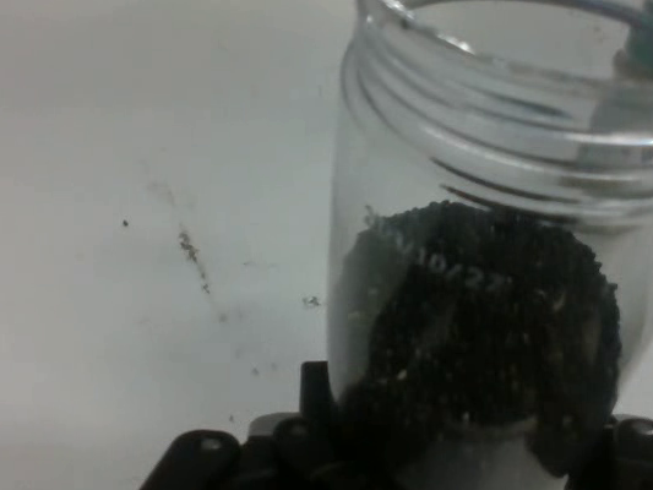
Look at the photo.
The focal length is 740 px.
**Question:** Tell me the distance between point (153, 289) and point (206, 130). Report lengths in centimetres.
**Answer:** 11.4 cm or so.

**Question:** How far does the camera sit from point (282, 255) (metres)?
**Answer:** 0.318 m, roughly.

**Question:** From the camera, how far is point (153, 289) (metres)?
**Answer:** It's about 0.298 m away.

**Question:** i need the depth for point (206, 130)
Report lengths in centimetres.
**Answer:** The camera is 38.1 cm from point (206, 130).

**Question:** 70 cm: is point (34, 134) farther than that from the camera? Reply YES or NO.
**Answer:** NO

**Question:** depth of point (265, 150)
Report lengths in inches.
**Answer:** Somewhere near 14.7 in.

